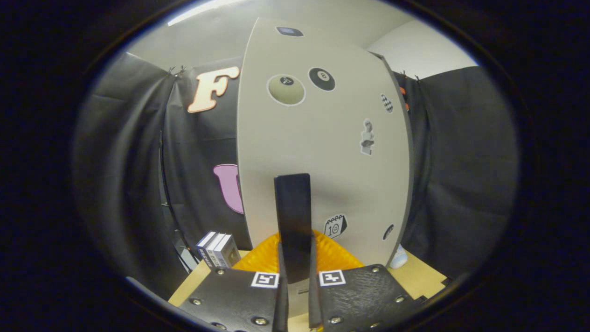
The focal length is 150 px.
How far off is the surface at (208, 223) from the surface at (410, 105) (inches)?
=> Just about 29.5in.
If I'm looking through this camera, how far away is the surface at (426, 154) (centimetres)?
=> That's 38.2cm.
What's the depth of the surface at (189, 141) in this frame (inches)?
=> That's 12.9in.
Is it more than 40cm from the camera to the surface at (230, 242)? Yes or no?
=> no
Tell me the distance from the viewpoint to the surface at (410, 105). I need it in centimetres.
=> 36.5cm from the camera.
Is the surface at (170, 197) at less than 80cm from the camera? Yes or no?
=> yes
